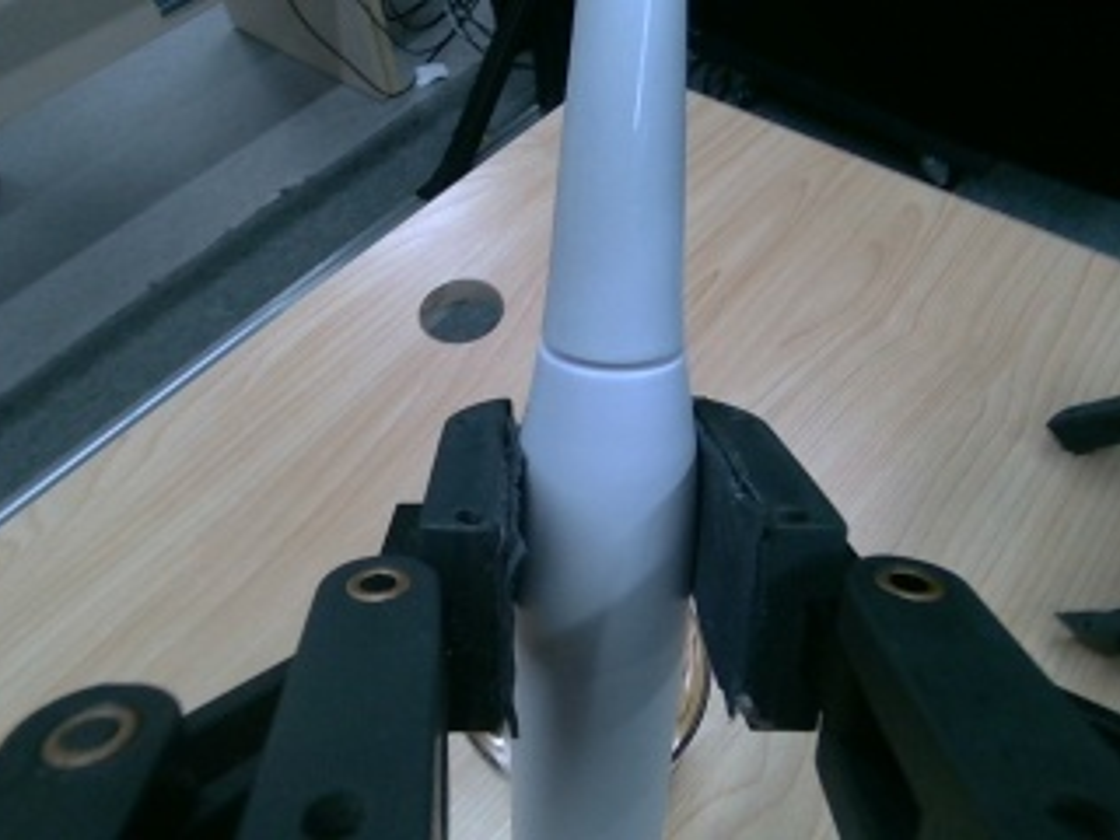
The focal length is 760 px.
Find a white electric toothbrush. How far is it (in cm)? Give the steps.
Location: (607, 428)
Edges: (527, 417), (691, 422)
Size in pixels = √((691 - 527)² + (422 - 417)²) = 164 px
Actual size ≈ 2.0 cm
Distance from the camera = focal length × actual size / size in pixels = 760 × 2.0 / 164 = 9.3 cm
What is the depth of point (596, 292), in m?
0.084
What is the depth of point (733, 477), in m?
0.085
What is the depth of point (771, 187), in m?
0.472
